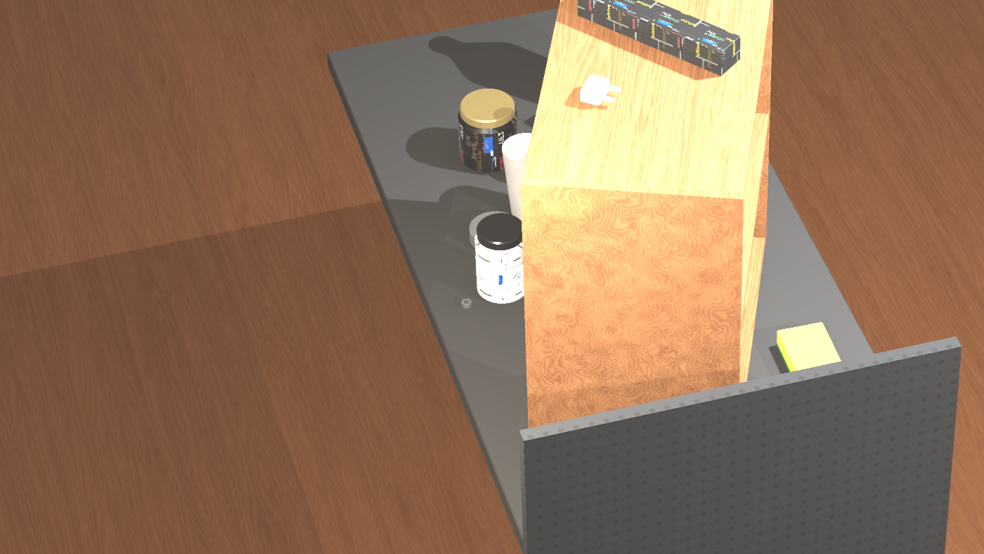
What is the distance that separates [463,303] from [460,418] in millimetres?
1146

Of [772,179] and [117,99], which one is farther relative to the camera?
[117,99]

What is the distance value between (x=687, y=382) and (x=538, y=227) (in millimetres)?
308

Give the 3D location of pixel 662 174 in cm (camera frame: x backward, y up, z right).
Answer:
(-423.8, 12.8, 21.1)

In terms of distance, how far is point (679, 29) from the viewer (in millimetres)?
4395

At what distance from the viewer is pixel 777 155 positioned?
20.952ft

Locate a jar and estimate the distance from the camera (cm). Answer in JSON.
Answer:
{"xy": [500, 258], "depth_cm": 469.2}

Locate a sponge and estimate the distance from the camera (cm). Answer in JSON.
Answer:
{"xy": [806, 346], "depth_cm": 462.6}

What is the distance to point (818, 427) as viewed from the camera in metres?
4.339

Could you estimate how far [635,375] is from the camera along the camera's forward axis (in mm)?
4415

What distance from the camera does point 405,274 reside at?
20.217 ft

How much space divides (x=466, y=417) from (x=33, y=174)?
3.500ft

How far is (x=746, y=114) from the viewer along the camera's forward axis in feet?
14.179

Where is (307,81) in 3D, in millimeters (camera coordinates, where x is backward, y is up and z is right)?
(-6598, 378, -356)

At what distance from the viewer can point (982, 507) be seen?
5674 millimetres

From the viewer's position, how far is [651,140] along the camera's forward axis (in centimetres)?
428.7

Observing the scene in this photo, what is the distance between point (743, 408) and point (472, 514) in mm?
1478

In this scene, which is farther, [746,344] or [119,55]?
[119,55]
